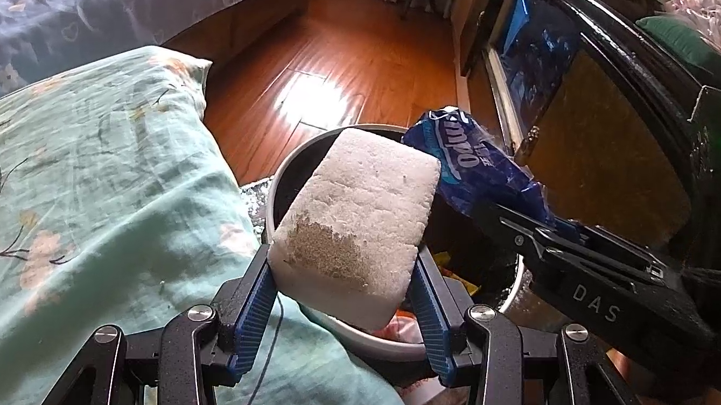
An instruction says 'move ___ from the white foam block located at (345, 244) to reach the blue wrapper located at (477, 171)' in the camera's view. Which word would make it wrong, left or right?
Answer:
left
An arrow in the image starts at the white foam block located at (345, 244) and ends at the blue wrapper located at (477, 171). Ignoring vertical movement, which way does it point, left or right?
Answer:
right
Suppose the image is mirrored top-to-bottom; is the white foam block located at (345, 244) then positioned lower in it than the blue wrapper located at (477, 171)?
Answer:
no
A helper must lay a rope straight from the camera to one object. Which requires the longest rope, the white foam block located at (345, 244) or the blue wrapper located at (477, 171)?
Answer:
the blue wrapper
